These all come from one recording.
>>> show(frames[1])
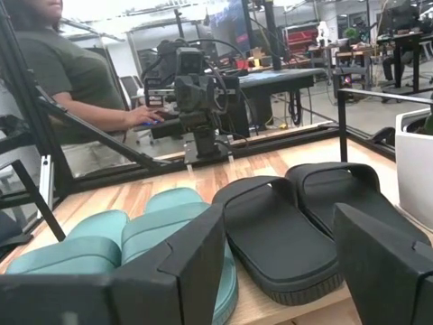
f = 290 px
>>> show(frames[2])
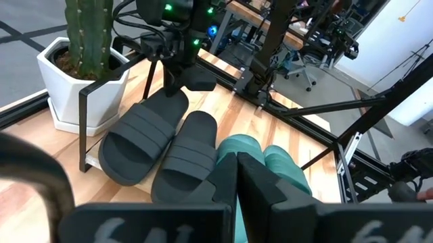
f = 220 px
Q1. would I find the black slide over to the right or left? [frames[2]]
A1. left

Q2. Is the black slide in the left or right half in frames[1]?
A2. right

